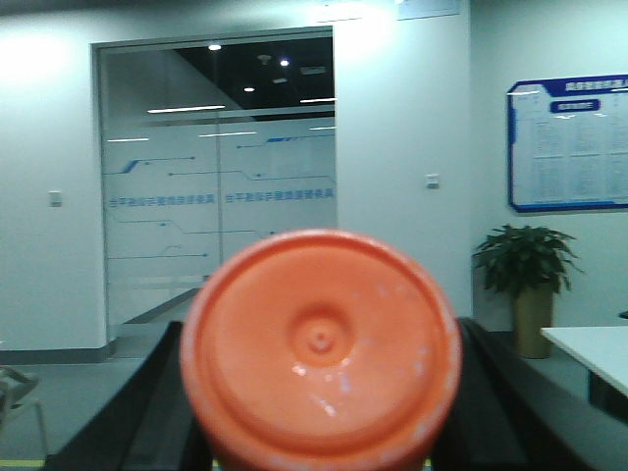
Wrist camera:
Find the depth of the spot at pixel (509, 149). (Unit: feet) A rough figure will do.

11 ft.

How much is the distance from the spot at pixel (187, 322) to the spot at pixel (397, 70)? (Unit: feet) A rough figure will do.

11 ft.

Is the spot at pixel (397, 70) at a shallower depth than the spot at pixel (203, 377)? Return a boolean.

False

How much distance separates the camera from the spot at pixel (576, 154)? (Unit: feet) A rough figure will do.

11 ft.

what depth is the spot at pixel (512, 109) at
(Unit: feet) A rough figure will do.

11 ft.

How far apart are the spot at pixel (509, 149) and the spot at pixel (397, 327) in real space, point to point? (Unit: feet) A rough figure will do.

12 ft.

The spot at pixel (576, 154) is how far from the spot at pixel (203, 377)? (Unit: feet) A rough figure will do.

12 ft.

